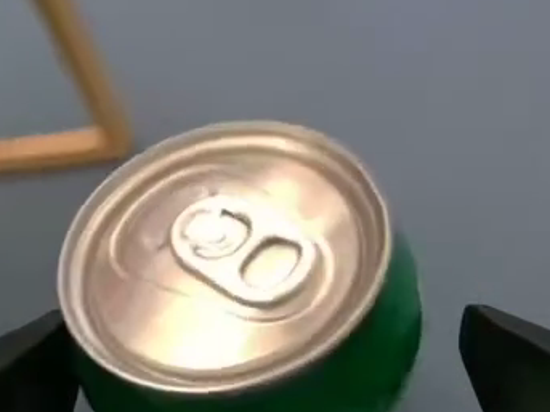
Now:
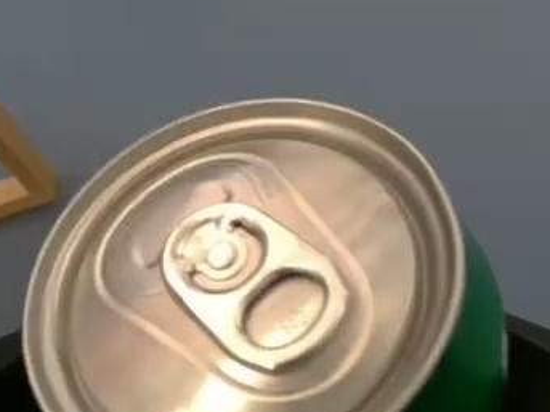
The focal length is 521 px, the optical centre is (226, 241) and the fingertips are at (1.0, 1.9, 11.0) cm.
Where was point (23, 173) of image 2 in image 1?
[104, 126]
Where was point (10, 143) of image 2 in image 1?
[98, 94]
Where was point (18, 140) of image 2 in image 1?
[105, 92]
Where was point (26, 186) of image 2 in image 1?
[104, 138]
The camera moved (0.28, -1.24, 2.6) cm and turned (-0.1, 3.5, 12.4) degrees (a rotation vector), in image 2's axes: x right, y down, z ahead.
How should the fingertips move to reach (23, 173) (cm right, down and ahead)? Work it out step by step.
Match in image 1: (104, 126)
Lens distortion: small
With the camera's turn undone = (104, 126) rotated by (0.1, -3.5, -12.4) degrees = (48, 156)
Shift in x = 48 − 23 = 25 px
Pixels from centre = 48 − 226 = -178 px
Depth = (focal length × move right − pixels from centre × move ahead) / shift = (521 × 0.28 − (-178) × 2.6) / 25 = (145.88 − (-462.8)) / 25 = 608.68 / 25 = 24.3 cm
Right of the camera = (x − centre x) × depth / focal length = (23 − 226) × 24.3 / 521 = -9.5 cm
Down from the camera = (y − centre y) × depth / focal length = (173 − 241) × 24.3 / 521 = -3.2 cm
Offset = (right, down, depth) − fingertips = (-9.5, -3.2, 24.3) − (1.0, 1.9, 11.0) = (-10.5, -5.1, 13.3) cm
Between the fingers? no
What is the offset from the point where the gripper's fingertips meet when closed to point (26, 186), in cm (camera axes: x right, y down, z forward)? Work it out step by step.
Match in image 1: (104, 138)
Lens distortion: small
With the camera's turn undone = (104, 138) rotated by (0.1, -3.5, -12.4) degrees = (50, 168)
Shift in x = 50 − 26 = 24 px
Pixels from centre = 50 − 226 = -176 px
Depth = (focal length × move right − pixels from centre × move ahead) / shift = (521 × 0.28 − (-176) × 2.6) / 24 = (145.88 − (-457.6)) / 24 = 603.48 / 24 = 25.1 cm
Right of the camera = (x − centre x) × depth / focal length = (26 − 226) × 25.1 / 521 = -9.6 cm
Down from the camera = (y − centre y) × depth / focal length = (186 − 241) × 25.1 / 521 = -2.6 cm
Offset = (right, down, depth) − fingertips = (-9.6, -2.6, 25.1) − (1.0, 1.9, 11.0) = (-10.6, -4.5, 14.1) cm
Between the fingers? no
